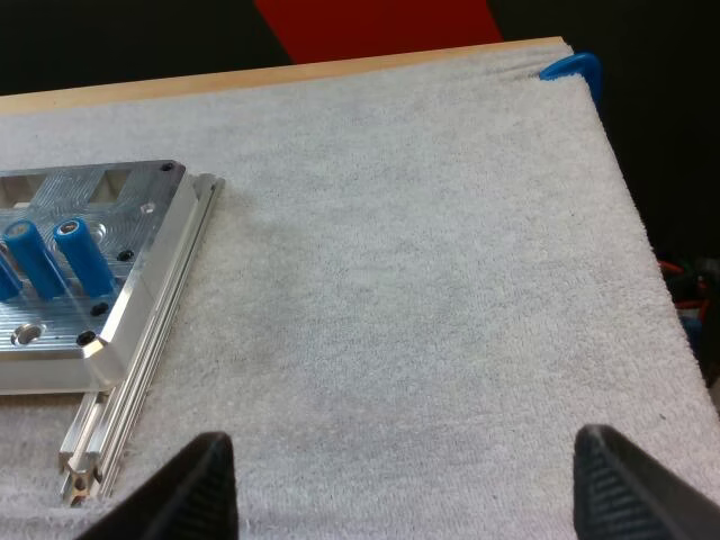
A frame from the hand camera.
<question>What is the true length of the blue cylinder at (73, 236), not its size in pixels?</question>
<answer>A ruler laid along the blue cylinder at (73, 236) would read about 0.047 m.</answer>
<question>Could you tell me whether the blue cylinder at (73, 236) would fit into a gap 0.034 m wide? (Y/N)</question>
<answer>Y.</answer>
